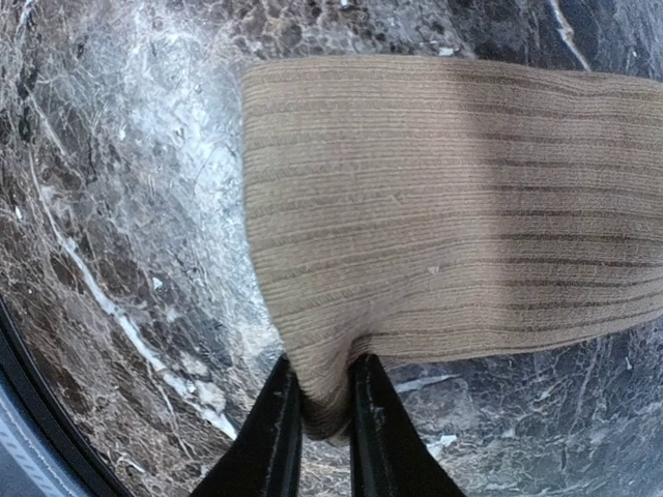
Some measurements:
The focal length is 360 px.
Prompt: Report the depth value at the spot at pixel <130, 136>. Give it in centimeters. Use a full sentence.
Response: From the lens, the spot at pixel <130, 136> is about 9.1 cm away.

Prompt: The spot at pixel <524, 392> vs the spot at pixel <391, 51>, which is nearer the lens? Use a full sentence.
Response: Of the two, the spot at pixel <524, 392> and the spot at pixel <391, 51>, the one nearest the camera is the spot at pixel <391, 51>.

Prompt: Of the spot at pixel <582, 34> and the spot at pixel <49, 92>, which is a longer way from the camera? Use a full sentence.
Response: In terms of distance to the camera, between the spot at pixel <582, 34> and the spot at pixel <49, 92> the larger belongs to the spot at pixel <49, 92>.

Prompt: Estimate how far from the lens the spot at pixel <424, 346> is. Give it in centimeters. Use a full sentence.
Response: Measured from the camera, the spot at pixel <424, 346> is 8.9 cm away.

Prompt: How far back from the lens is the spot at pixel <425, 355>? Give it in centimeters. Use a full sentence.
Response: The spot at pixel <425, 355> appears at a camera distance of 9.1 cm.

